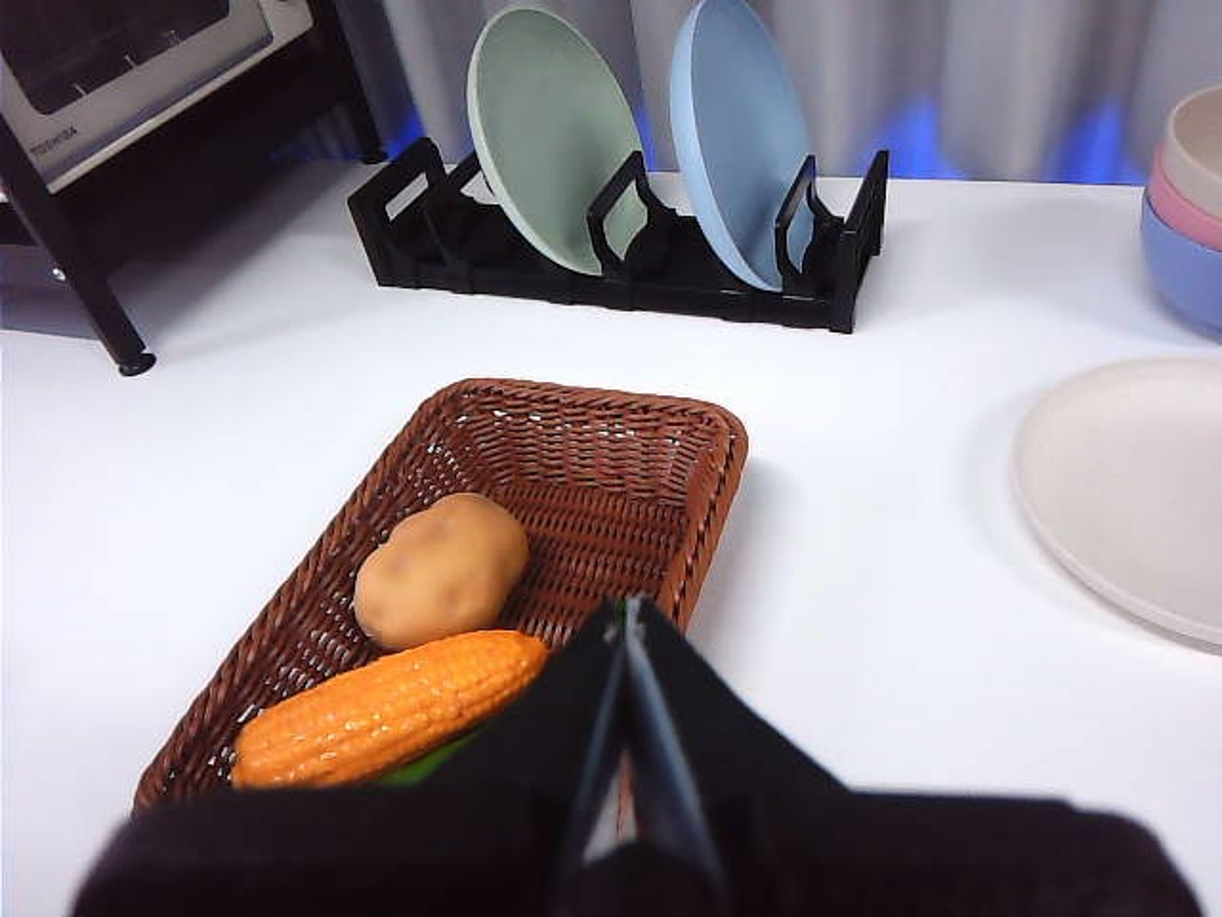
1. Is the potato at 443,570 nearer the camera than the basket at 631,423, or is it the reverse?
The potato
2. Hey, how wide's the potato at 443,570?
About 84 mm
